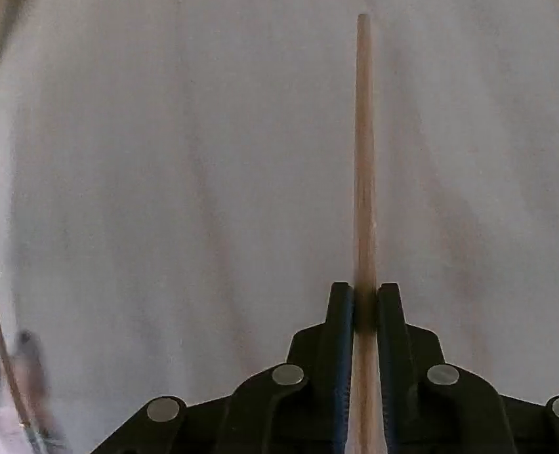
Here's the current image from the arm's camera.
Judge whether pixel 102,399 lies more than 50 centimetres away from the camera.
No.

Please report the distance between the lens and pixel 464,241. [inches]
6.0 inches.

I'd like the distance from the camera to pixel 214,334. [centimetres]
19.1 centimetres.

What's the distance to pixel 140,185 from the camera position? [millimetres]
207 millimetres.

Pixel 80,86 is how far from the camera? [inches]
9.0 inches.

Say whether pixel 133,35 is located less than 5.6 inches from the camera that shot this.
No.

